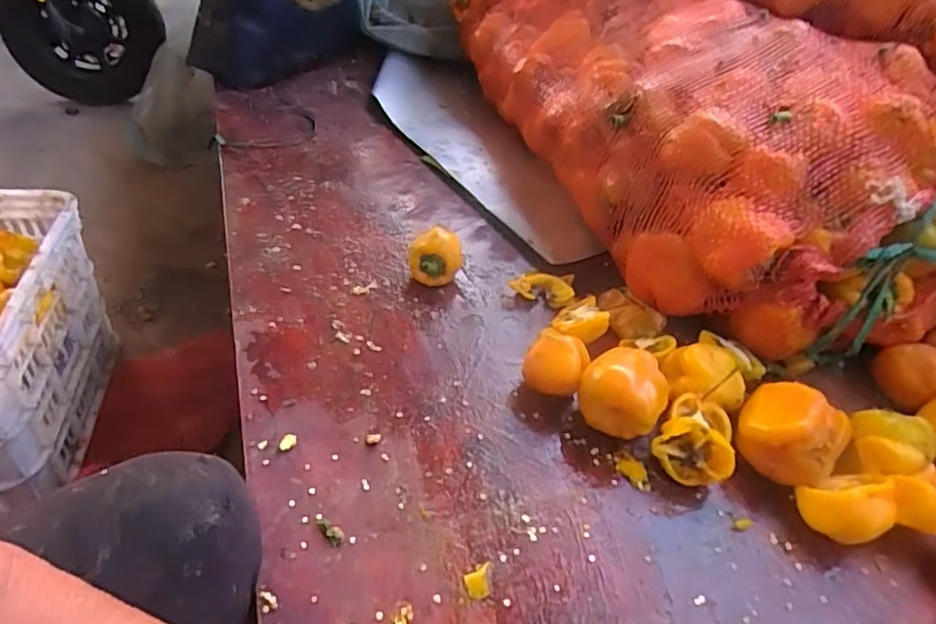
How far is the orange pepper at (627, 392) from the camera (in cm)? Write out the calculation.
Edges: (623, 345), (623, 439)
Real size ≈ 8.2 cm
Size in pixels = 439 - 345 = 94 px
Focal length ≈ 570 px
Distance from the camera = focal length * real size / size in pixels = 570 * 8.2 / 94 = 49.7 cm
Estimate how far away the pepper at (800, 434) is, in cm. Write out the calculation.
Edges: (742, 406), (838, 459)
Real size ≈ 9.2 cm
Size in pixels = sqrt((838 - 742)^2 + (459 - 406)^2) = 110 px
Distance from the camera = focal length * real size / size in pixels = 570 * 9.2 / 110 = 47.7 cm
